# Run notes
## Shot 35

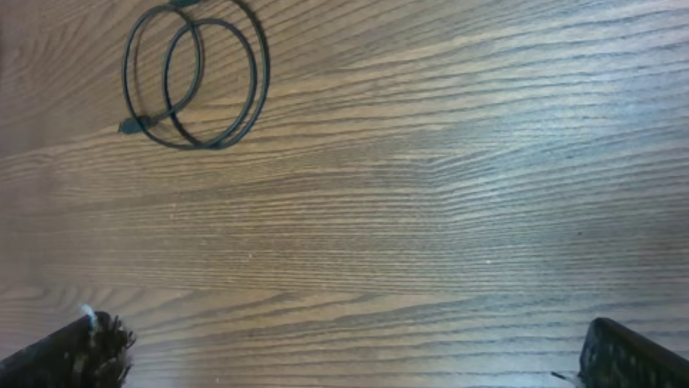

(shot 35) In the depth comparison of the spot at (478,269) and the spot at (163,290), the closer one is the spot at (478,269).
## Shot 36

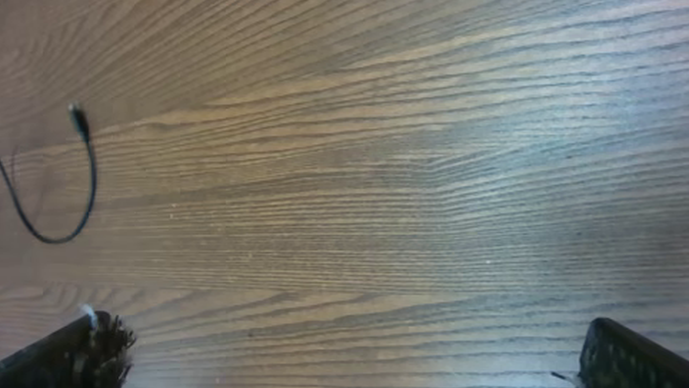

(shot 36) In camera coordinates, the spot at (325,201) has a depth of 348 millimeters.
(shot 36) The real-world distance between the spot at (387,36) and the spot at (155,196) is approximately 273 millimeters.
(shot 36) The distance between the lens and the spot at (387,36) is 308 millimeters.
